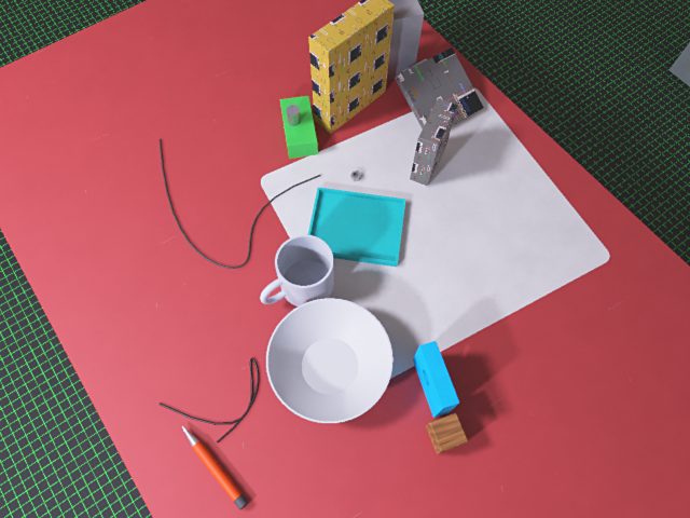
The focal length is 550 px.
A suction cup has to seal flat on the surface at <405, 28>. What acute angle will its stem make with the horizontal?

approximately 0°

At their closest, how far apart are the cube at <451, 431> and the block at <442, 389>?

approximately 6 mm

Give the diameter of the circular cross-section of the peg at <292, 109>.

approximately 22 mm

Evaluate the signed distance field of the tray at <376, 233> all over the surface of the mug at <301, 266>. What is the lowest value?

approximately 7 mm

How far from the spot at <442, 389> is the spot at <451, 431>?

approximately 63 mm

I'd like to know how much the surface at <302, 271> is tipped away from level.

approximately 0°

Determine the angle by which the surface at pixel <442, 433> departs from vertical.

approximately 89°

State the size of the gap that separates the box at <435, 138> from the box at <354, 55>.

approximately 131 mm

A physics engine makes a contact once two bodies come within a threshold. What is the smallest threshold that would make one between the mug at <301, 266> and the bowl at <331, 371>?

approximately 9 mm

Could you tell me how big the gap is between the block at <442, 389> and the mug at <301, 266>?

approximately 156 mm

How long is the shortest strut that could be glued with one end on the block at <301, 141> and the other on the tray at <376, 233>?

approximately 71 mm

